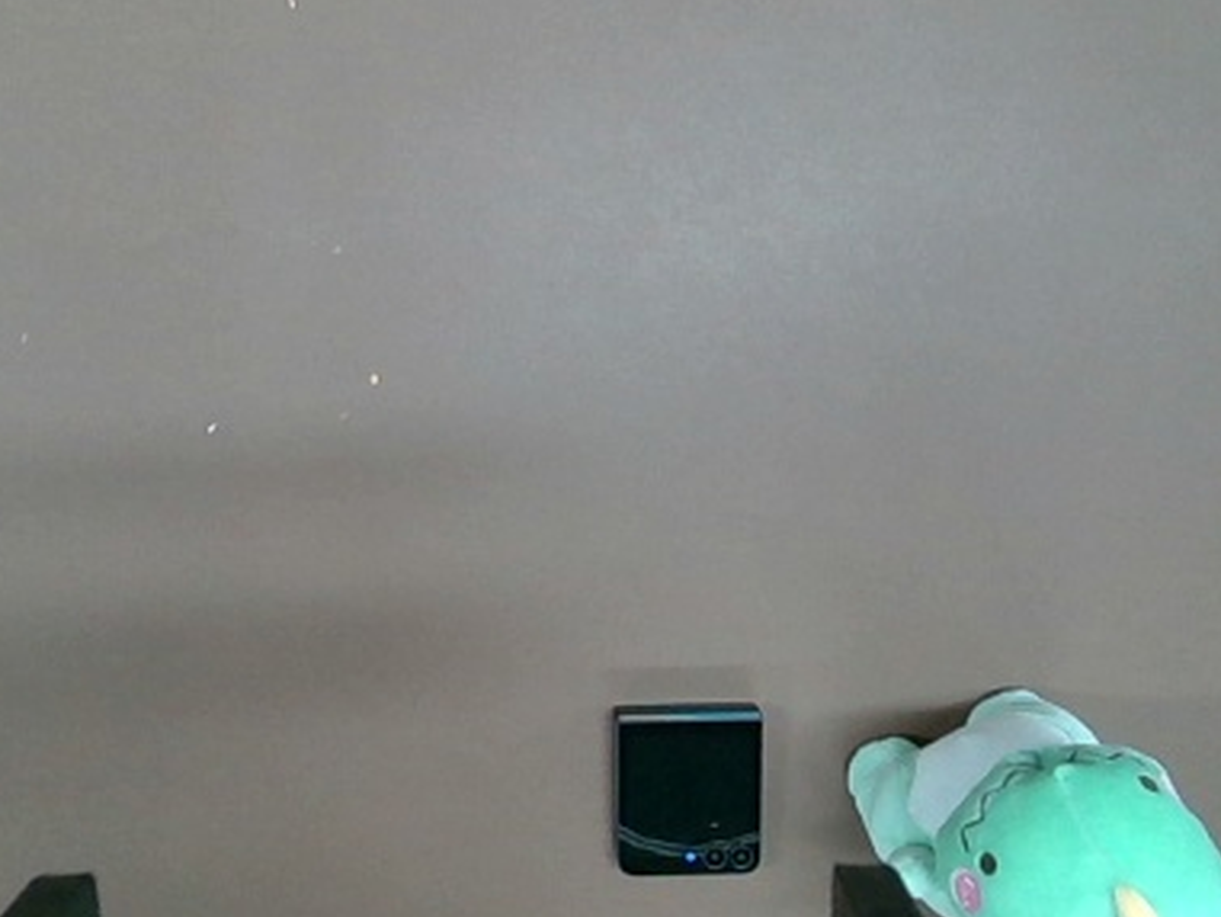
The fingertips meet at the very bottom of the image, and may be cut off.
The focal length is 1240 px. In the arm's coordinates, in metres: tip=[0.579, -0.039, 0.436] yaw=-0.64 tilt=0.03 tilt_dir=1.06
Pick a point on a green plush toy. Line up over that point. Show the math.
Green plush toy: pixel (1049, 838)
Spot straight below the gripper: (521, 484)
Gap right in the image: about 0.194 m
Gap up in the image: about -0.113 m
Image right, in the arm's axes = (cos(yaw), sin(yaw)) = (cos(-0.64), sin(-0.64)) = (0.802, -0.597)
Image up, in the arm's axes = (-sin(yaw), cos(yaw)) = (0.597, 0.802)
Move = gap right * image right + gap up * image up = 0.194 * (0.802, -0.597) + (-0.113) * (0.597, 0.802) = (0.088, -0.206) m
Target = tip + move = (0.579, -0.039) + (0.088, -0.206) = (0.667, -0.245) m
Distance to move = sqrt(0.088^2 + (-0.206)^2) = 0.224 m
Lined up before the move (within 0.02 m)? 0.224 >= 0.02, so no
